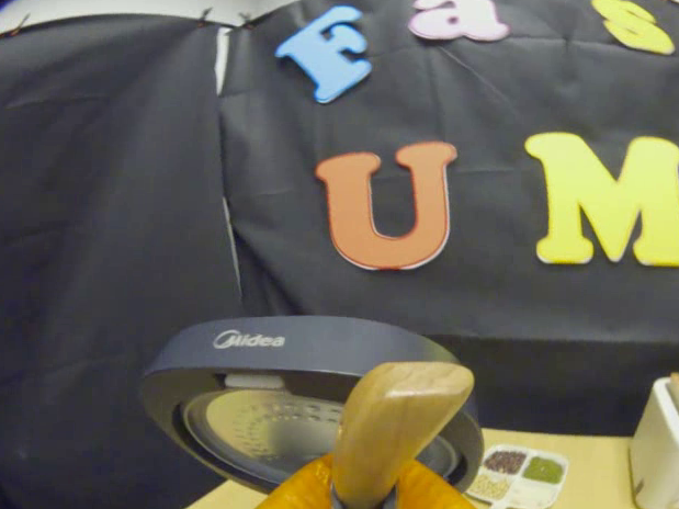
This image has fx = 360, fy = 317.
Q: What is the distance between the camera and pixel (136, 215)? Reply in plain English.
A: Roughly 78.0cm.
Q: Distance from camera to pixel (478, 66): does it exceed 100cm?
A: no
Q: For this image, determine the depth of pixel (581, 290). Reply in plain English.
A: Pixel (581, 290) sits about 57.5cm away.
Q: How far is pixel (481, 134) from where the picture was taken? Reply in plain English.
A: Looks like 66.2cm.
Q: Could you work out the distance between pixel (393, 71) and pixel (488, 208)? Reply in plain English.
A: They're about 43.2cm apart.
